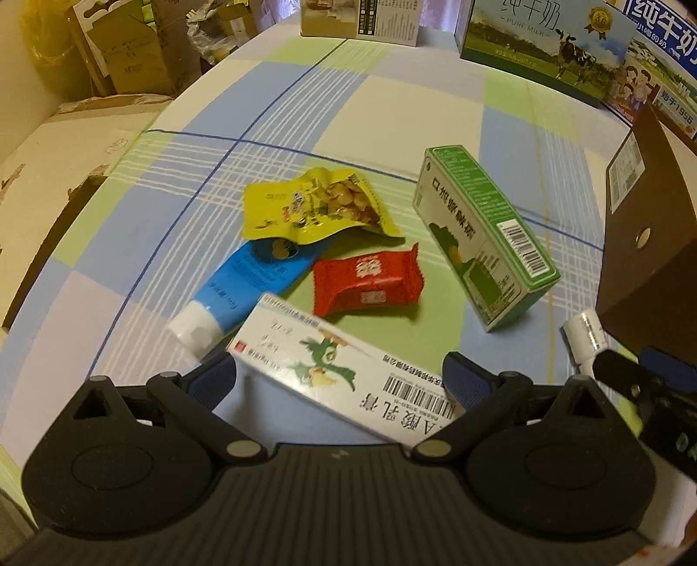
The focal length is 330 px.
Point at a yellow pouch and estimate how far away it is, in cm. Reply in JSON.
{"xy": [314, 209], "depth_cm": 21.2}
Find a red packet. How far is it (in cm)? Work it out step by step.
Position in the image: (365, 278)
Edges: (313, 290), (421, 273)
Size in pixels = sqrt((421 - 313)^2 + (290 - 273)^2) = 109 px
Physical size ≈ 6.4 cm
Depth = focal length * physical size / size in pixels = 330 * 6.4 / 109 = 19.4 cm
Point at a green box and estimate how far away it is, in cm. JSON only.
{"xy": [484, 234], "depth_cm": 16.9}
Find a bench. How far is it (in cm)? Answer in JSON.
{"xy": [392, 109], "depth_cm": 30.5}
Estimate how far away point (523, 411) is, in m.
0.081
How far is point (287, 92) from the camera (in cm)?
31.7
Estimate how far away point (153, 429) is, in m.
0.059
